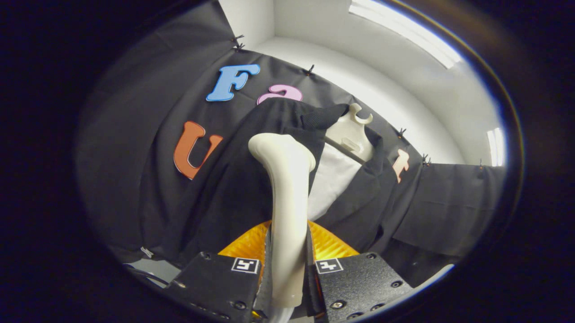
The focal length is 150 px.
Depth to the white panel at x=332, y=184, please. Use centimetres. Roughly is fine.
26 cm

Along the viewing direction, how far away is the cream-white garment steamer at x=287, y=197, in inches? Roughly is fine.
5 in

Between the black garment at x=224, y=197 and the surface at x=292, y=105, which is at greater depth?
The surface at x=292, y=105

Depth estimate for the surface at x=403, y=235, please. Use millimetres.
696 mm

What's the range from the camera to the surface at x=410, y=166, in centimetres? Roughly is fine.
85 cm

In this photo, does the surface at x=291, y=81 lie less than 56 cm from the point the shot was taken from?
No

